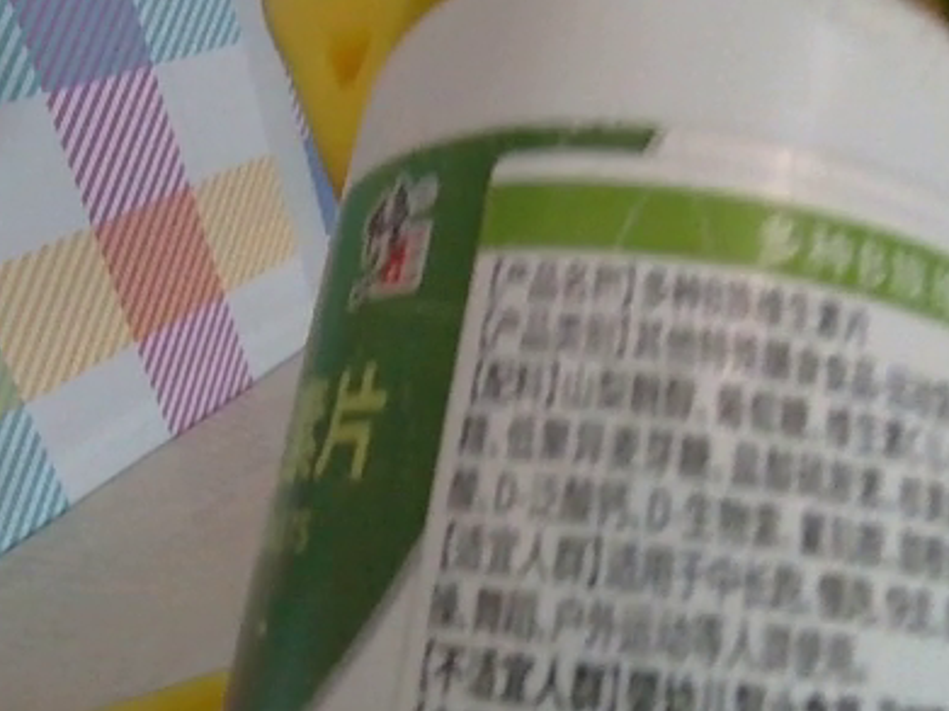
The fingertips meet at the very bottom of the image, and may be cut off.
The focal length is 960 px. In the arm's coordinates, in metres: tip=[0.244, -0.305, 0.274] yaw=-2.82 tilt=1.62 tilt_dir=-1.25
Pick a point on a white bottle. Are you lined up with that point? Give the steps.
White bottle: pixel (649, 615)
Spot straight below the gripper: (618, 706)
Offset right in the image: about 0.006 m
Offset up in the image: about -0.032 m, after correcting for the viewing angle (in raw pixels, the point is above the landing spot)
Image right, in the arm's axes = (cos(yaw), sin(yaw)) = (cos(-2.82), sin(-2.82)) = (-0.949, -0.316)
Image up, in the arm's axes = (-sin(yaw), cos(yaw)) = (0.316, -0.949)
Move = offset right * image right + offset up * image up = 0.006 * (-0.949, -0.316) + (-0.032) * (0.316, -0.949) = (-0.016, 0.028) m
Goal = tip + move = (0.244, -0.305) + (-0.016, 0.028) = (0.228, -0.277) m
Distance to move = sqrt((-0.016)^2 + 0.028^2) = 0.032 m
Lined up (within 0.02 m)? 0.032 >= 0.02, so no
